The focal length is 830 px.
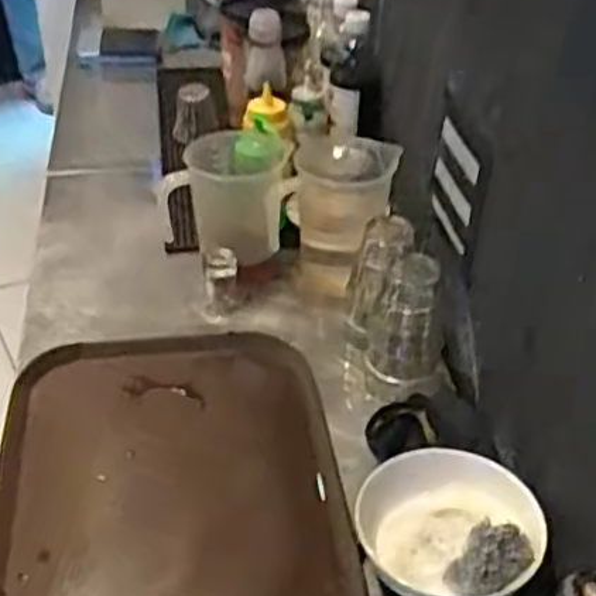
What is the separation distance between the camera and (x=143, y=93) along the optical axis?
1441 millimetres

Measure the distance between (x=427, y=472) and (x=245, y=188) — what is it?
0.38m

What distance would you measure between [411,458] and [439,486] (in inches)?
1.33

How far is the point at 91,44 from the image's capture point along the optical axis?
1.47m

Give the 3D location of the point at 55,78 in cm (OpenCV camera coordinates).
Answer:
(-53.0, -47.8, 185.7)

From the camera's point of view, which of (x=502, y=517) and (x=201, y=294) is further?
(x=201, y=294)

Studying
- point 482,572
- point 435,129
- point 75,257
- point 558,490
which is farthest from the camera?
point 75,257

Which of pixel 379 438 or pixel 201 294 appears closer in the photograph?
pixel 379 438

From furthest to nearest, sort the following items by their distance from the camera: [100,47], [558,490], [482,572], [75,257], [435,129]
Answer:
[100,47] → [75,257] → [435,129] → [558,490] → [482,572]

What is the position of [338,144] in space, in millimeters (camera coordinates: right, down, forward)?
(51, -192, 1062)

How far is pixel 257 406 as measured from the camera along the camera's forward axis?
2.770 ft

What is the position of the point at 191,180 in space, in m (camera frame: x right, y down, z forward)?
(-0.118, -0.130, 0.932)

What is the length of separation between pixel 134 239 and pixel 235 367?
12.62 inches

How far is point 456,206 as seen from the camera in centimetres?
82.8

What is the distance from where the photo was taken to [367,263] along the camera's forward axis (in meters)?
0.86

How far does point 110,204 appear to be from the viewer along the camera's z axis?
118.9 cm

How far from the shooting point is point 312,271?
1003 millimetres

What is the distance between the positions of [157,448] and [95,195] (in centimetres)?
50.5

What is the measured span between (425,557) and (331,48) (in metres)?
0.69

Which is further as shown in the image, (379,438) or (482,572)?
(379,438)

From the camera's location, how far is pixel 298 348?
92.0 cm

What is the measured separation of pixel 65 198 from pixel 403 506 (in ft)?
2.33

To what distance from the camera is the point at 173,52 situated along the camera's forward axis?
147.9 cm
